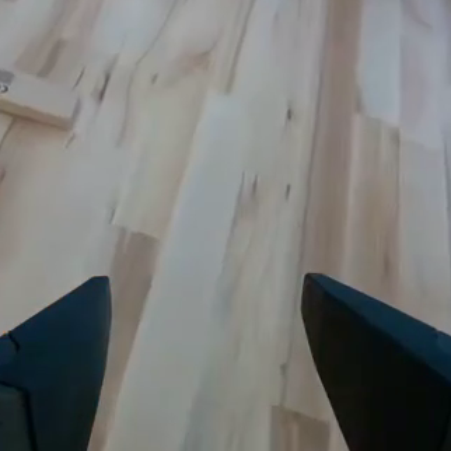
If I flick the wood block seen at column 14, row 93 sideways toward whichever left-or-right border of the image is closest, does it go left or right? left
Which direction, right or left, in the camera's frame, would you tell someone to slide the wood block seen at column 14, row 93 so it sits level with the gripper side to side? right
